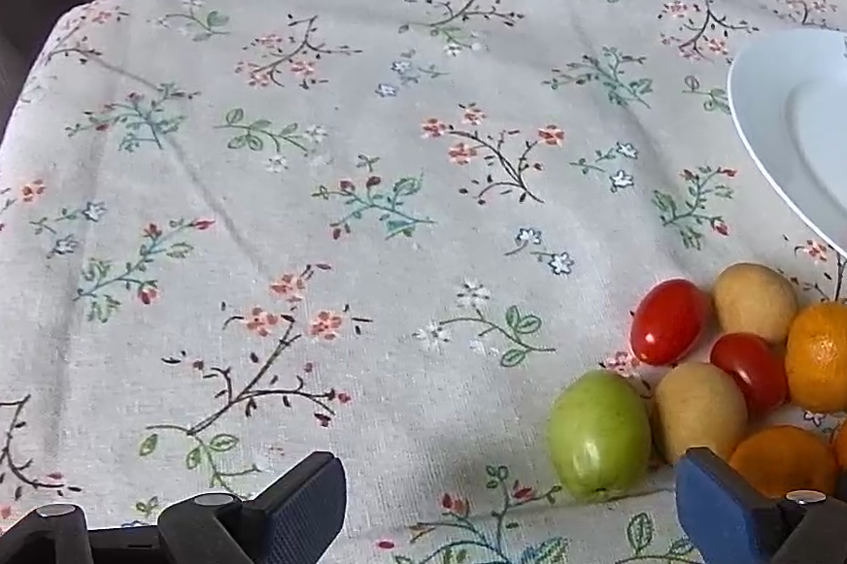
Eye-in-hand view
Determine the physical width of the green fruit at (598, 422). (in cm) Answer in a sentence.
To fit around the green fruit at (598, 422), the fingers should spread 2.7 cm.
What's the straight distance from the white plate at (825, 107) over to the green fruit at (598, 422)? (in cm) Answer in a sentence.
The distance separating the white plate at (825, 107) and the green fruit at (598, 422) is roughly 22.5 cm.
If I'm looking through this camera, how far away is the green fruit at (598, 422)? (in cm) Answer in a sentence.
The distance between the lens and the green fruit at (598, 422) is 17.9 cm.
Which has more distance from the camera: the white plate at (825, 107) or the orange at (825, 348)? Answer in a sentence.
Of the orange at (825, 348) and the white plate at (825, 107), the one sitting further away is the white plate.
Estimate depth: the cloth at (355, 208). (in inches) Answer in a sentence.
The cloth at (355, 208) has a depth from the camera of 9.7 in.
